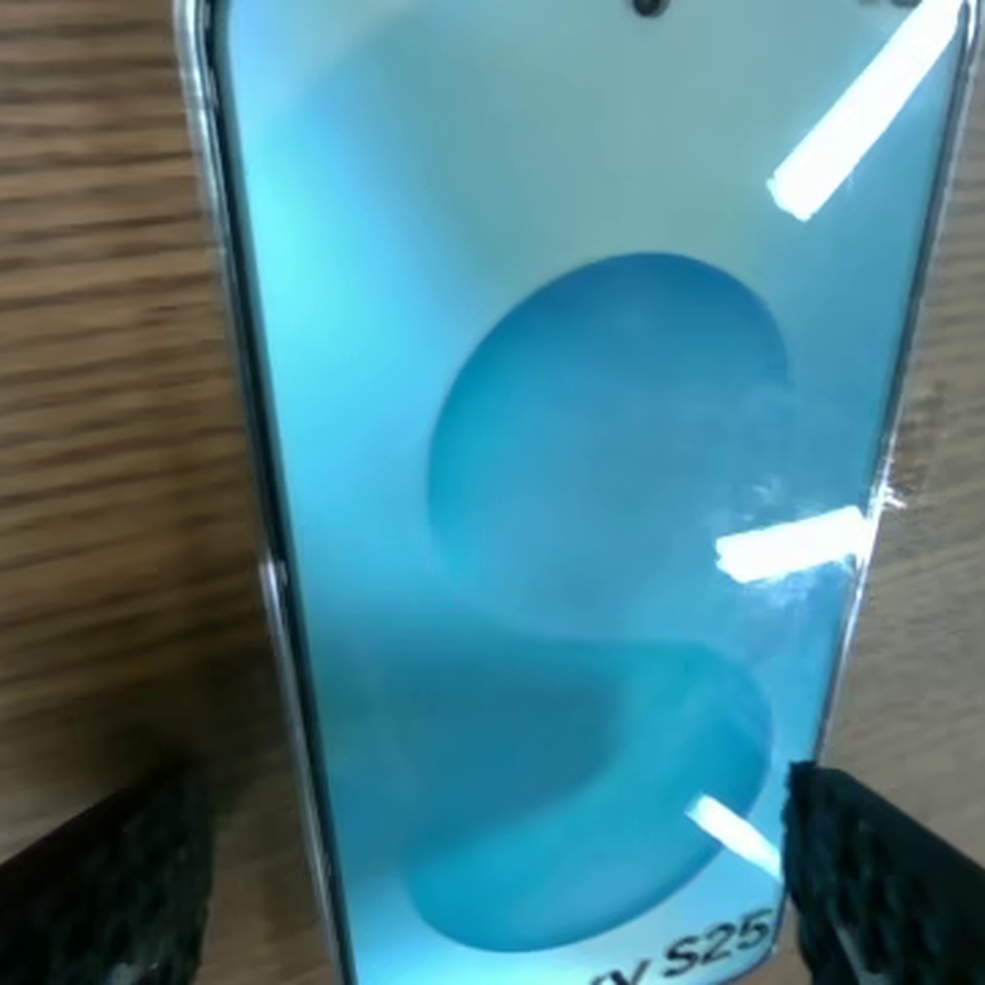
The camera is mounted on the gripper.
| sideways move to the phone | Right 7 mm |
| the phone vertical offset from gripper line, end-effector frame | Up 60 mm |
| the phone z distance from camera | 82 mm |
